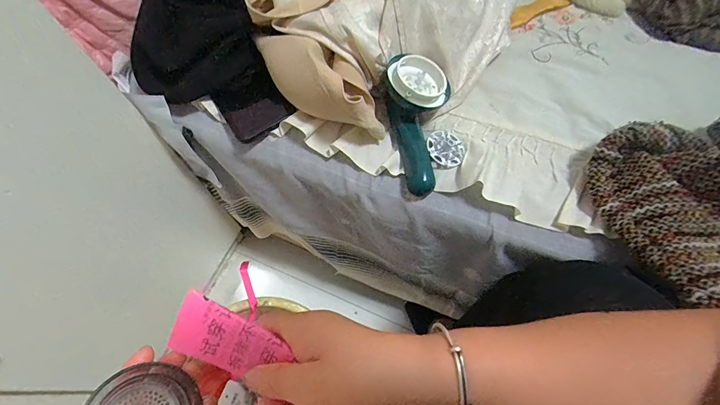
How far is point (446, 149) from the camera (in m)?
0.403
